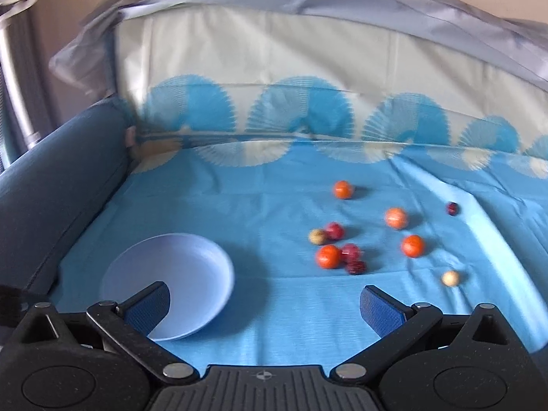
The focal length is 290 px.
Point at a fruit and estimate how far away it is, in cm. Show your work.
Position in the image: (329, 256)
Edges: (315, 256), (340, 256)
Size in the image = 340 − 315 = 25 px
Actual size ≈ 3.8 cm
Depth = focal length × actual size / size in the image = 290 × 3.8 / 25 = 44.1 cm
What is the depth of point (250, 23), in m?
0.604
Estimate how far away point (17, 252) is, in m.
0.334
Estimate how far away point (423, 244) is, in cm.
43.3
